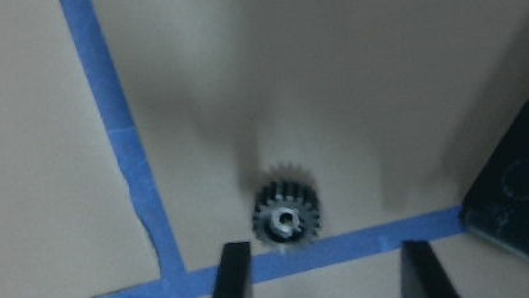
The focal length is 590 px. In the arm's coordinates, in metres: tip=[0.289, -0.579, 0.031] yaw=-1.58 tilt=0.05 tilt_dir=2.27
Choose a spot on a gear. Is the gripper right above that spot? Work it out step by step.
Gear: pixel (285, 207)
Going straight down, the gripper lands at: (322, 229)
Offset right in the picture ≈ -0.012 m
Offset up in the picture ≈ 0.009 m
Picture right, in the arm's axes = (cos(yaw), sin(yaw)) = (cos(-1.58), sin(-1.58)) = (-0.009, -1.000)
Picture up, in the arm's axes = (-sin(yaw), cos(yaw)) = (1.000, -0.009)
Move = offset right × picture right + offset up × picture up = -0.012 × (-0.009, -1.000) + 0.009 × (1.000, -0.009) = (0.009, 0.012) m
New position = tip + move = (0.289, -0.579) + (0.009, 0.012) = (0.298, -0.567) m
Length of the move = √(0.009² + 0.012²) = 0.015 m
Lined up (within 0.02 m)? 0.015 < 0.02, so yes
